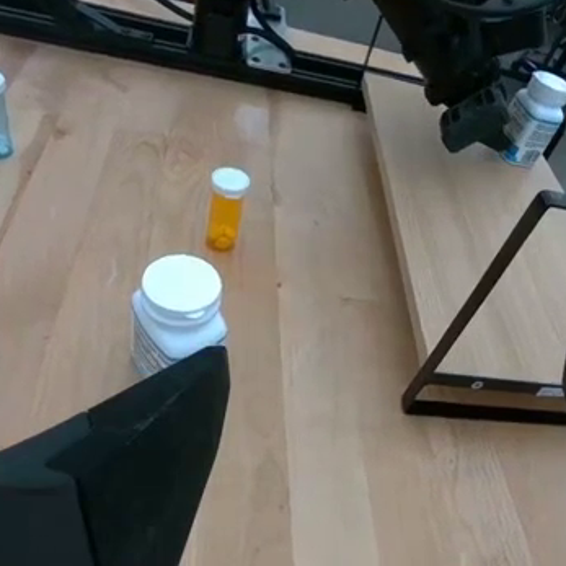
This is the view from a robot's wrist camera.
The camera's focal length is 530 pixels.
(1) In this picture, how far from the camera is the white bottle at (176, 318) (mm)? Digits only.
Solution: 255
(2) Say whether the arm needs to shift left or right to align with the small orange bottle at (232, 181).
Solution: left
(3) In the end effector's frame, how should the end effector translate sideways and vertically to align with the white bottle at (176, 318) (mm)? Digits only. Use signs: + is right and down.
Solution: [-92, 54]
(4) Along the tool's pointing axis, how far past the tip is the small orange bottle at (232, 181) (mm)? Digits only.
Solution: 267
